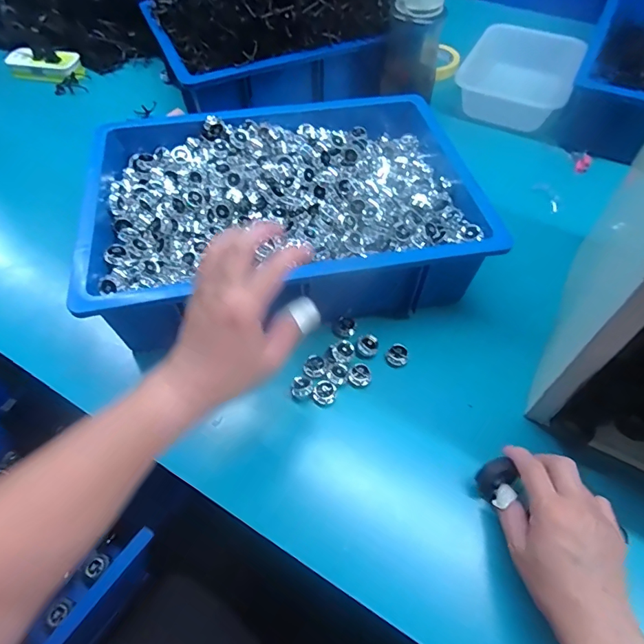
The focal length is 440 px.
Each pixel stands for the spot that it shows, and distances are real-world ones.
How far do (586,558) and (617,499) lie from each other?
5.67 inches

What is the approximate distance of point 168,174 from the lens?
0.591 m

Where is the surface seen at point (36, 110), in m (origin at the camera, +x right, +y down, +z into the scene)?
(-0.559, -0.414, 0.858)

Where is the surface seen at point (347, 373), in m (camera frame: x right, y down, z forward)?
(0.029, 0.057, 0.484)

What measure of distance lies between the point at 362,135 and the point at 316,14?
247mm

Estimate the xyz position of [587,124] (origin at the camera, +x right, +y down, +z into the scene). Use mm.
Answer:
(452, -336, 747)

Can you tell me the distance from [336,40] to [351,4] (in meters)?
0.058

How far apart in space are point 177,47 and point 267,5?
0.160 m

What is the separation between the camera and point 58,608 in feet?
1.849

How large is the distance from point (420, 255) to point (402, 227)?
0.337 feet

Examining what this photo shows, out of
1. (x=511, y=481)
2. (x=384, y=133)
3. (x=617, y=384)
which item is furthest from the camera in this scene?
(x=384, y=133)

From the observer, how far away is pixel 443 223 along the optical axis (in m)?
0.522

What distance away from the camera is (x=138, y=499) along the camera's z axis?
63.5 centimetres

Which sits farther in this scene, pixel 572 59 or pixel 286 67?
pixel 572 59

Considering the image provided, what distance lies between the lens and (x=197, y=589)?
0.523 meters

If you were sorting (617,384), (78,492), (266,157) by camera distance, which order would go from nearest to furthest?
(78,492) < (617,384) < (266,157)

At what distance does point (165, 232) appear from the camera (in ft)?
1.713

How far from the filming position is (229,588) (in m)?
0.523

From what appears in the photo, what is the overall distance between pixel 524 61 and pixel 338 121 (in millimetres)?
544

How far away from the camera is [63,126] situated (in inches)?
33.34

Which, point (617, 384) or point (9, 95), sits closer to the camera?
point (617, 384)

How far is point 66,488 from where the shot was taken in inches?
11.90

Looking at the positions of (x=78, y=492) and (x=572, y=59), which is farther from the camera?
(x=572, y=59)
